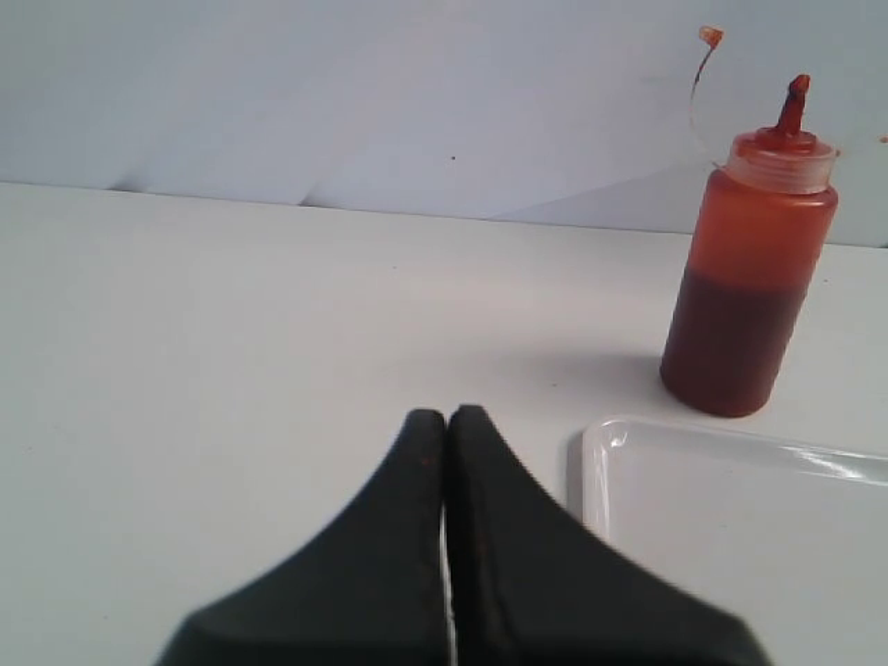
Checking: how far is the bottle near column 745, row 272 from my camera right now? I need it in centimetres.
The distance from the camera to the bottle near column 745, row 272 is 39.3 centimetres.

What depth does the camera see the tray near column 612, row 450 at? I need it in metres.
Seen from the camera, the tray near column 612, row 450 lies at a depth of 0.407 metres.

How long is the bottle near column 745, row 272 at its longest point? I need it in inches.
Measured along its longest side, the bottle near column 745, row 272 is about 7.6 inches.

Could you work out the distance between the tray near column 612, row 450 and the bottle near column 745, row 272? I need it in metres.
Measured in 3D, the distance from the tray near column 612, row 450 to the bottle near column 745, row 272 is 0.128 metres.

